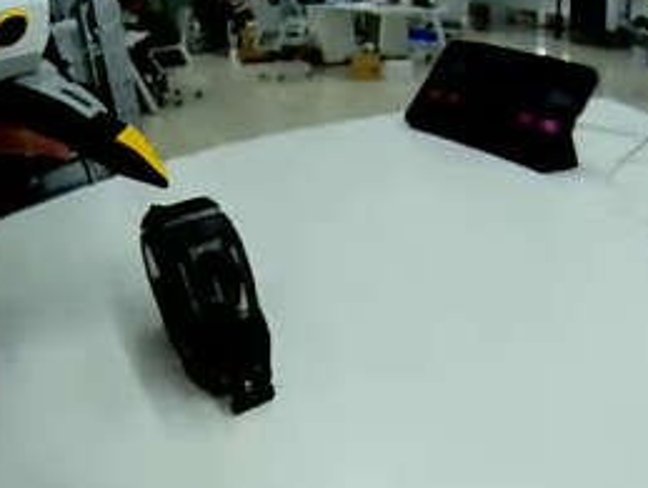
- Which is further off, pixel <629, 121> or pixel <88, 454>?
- pixel <629, 121>
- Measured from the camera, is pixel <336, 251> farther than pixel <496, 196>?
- no
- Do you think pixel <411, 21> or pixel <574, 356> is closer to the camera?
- pixel <574, 356>
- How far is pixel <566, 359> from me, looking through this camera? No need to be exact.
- about 26 cm
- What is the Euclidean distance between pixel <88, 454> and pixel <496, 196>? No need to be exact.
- about 39 cm
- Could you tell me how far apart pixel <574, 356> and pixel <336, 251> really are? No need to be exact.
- about 19 cm
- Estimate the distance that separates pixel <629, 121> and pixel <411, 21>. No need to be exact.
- about 423 cm
